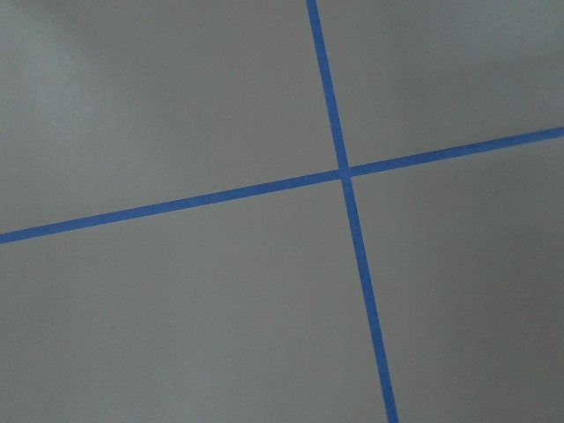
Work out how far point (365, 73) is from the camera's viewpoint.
41.1 centimeters, roughly.
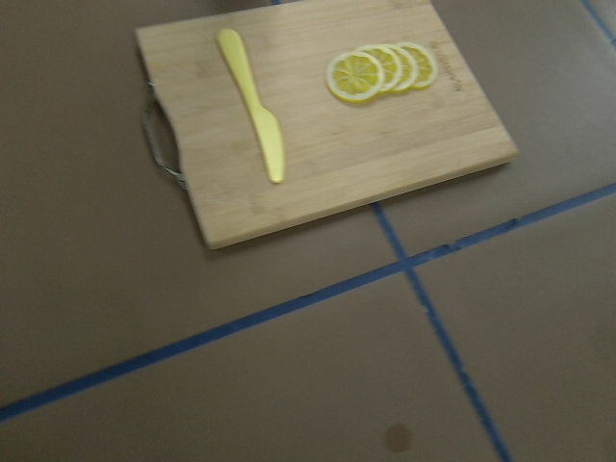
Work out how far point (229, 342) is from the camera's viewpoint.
38.2 centimeters, roughly.
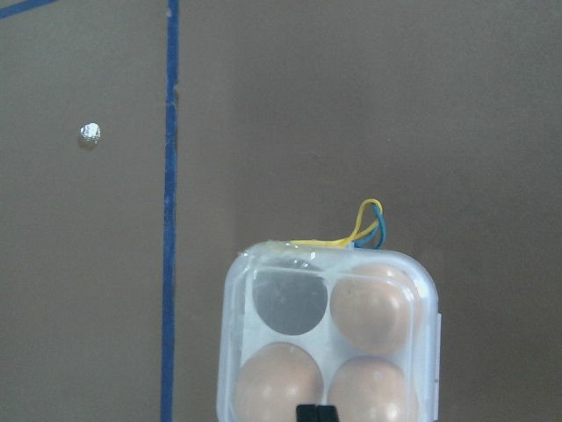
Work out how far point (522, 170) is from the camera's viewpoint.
21.7 centimeters, roughly.
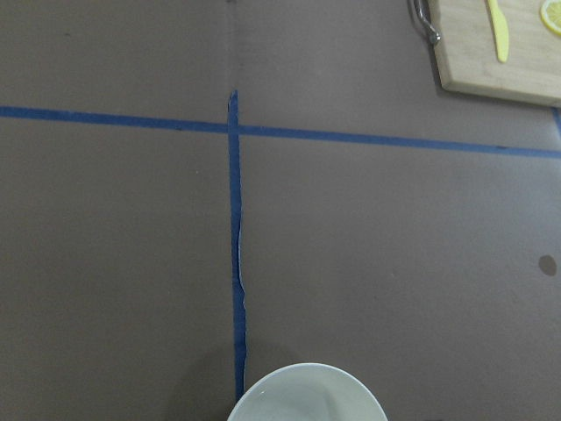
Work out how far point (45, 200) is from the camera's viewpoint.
28.6 centimeters, roughly.
